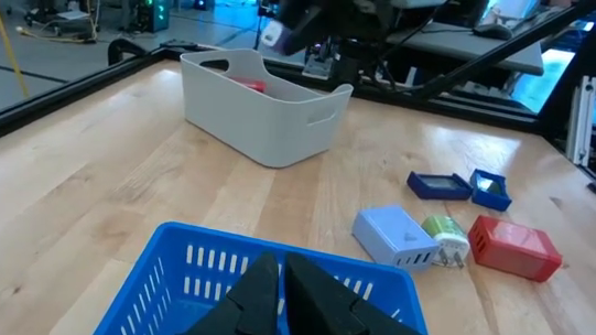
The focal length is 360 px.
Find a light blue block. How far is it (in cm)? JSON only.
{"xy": [391, 236], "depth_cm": 29.8}
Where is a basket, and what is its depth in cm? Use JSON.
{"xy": [277, 125], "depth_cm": 37.6}
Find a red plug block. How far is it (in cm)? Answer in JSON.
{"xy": [513, 248], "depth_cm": 30.7}
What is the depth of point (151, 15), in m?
4.603
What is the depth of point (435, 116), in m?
0.674
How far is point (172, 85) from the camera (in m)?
0.616
